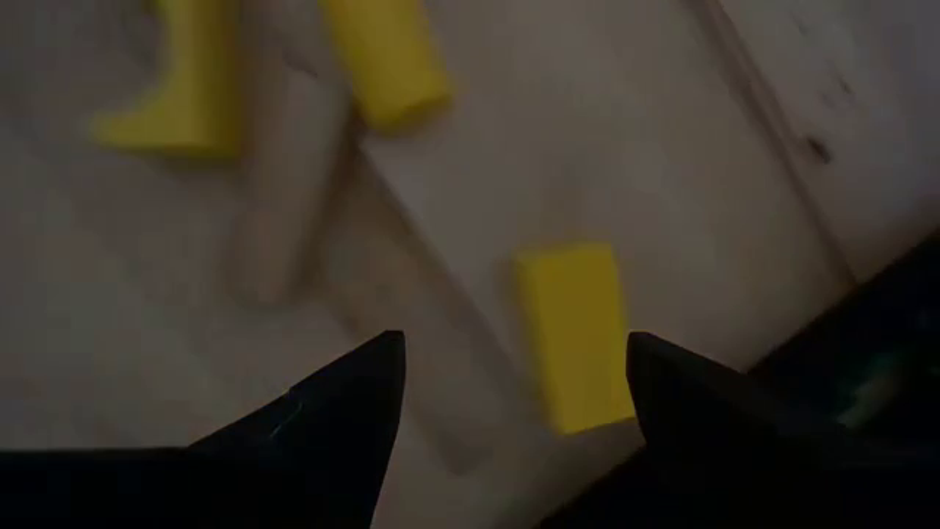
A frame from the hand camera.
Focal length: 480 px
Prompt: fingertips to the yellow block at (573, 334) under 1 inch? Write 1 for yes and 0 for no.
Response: 0

